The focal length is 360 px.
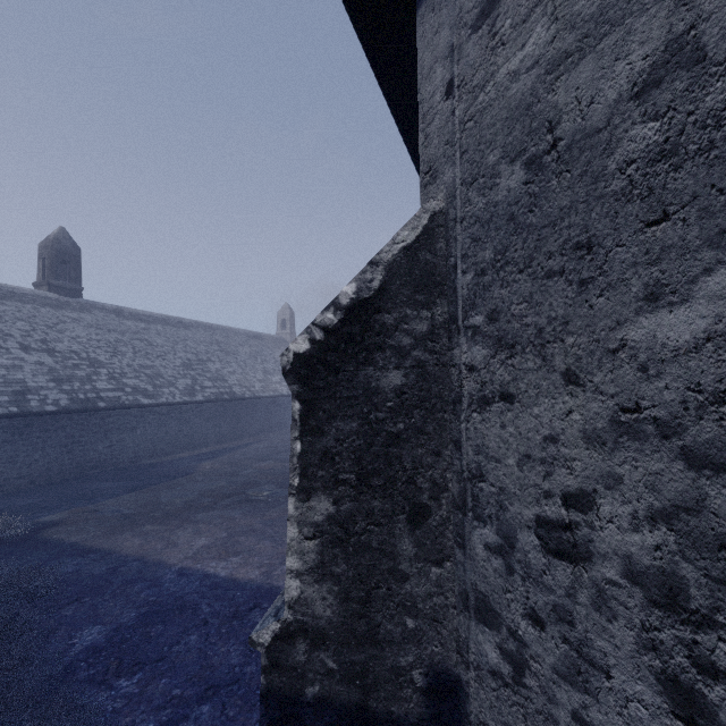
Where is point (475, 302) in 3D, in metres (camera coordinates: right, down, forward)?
(0.68, -0.36, 2.17)

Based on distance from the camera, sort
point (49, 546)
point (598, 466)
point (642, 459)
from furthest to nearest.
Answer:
point (49, 546) > point (598, 466) > point (642, 459)

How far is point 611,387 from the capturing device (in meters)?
1.50

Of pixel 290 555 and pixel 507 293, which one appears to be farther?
pixel 290 555

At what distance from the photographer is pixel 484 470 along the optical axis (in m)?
2.10

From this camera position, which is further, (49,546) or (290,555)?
(49,546)

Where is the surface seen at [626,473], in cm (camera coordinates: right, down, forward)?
(105, 44, 144)

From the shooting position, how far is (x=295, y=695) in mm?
2350

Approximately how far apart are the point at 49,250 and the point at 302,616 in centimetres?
2638

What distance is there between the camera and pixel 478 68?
2.18 m

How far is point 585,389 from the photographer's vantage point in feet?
5.22

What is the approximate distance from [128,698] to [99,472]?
14.7 meters

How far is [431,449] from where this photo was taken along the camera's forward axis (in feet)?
7.75

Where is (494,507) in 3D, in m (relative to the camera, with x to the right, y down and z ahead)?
(0.73, 0.81, 2.03)

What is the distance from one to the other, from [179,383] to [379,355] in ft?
73.0

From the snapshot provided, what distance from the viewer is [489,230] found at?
6.85 feet

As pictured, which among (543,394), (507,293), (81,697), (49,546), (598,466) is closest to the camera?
(598,466)

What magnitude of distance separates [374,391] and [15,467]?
17619mm

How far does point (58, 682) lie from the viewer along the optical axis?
4770 millimetres

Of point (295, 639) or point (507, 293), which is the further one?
point (295, 639)

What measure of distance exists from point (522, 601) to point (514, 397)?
104 centimetres

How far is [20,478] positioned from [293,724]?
1703 cm

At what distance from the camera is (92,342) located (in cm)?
1969
